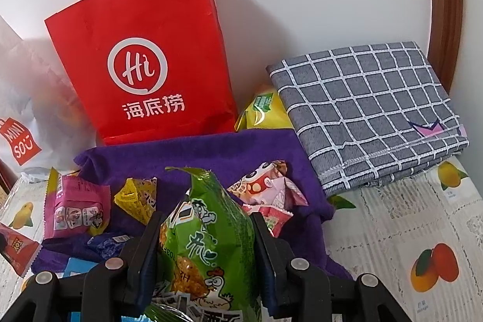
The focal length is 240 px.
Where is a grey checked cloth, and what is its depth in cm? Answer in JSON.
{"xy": [372, 114], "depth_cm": 29.2}
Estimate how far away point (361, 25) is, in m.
0.317
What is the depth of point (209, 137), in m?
0.344
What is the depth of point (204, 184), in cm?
9.1
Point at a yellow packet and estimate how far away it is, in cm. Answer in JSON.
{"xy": [136, 199], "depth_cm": 26.5}
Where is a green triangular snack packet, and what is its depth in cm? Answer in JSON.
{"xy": [205, 297], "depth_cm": 7.1}
